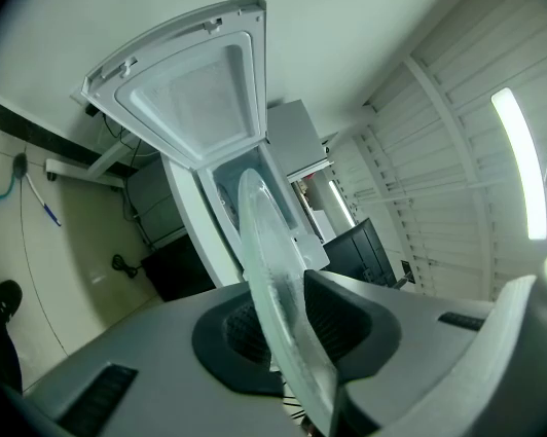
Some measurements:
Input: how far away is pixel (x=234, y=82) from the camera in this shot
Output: Approximately 8.3 inches
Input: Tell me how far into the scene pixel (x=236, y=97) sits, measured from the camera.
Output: Approximately 9.8 inches
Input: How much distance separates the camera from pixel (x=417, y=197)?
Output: Approximately 72.0 inches
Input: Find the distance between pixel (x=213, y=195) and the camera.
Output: Approximately 18.1 inches
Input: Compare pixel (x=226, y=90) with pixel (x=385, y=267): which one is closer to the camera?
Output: Pixel (x=226, y=90)
